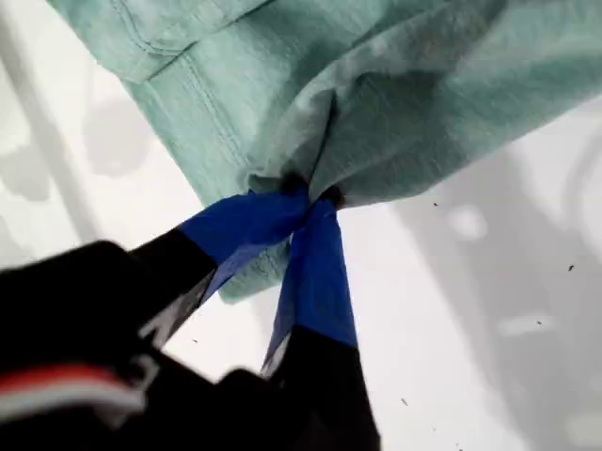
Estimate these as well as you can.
the surface at [121, 108] to the surface at [14, 238] dist (centimetres) ... 22.3
the surface at [360, 313] to the surface at [273, 299] dist (centimetres) ... 5.7
the surface at [477, 426] to the surface at [54, 240] dist (centimetres) ... 33.4
relative depth the surface at [54, 240] wrt the surface at [498, 234] (centimetres) ... 19.2
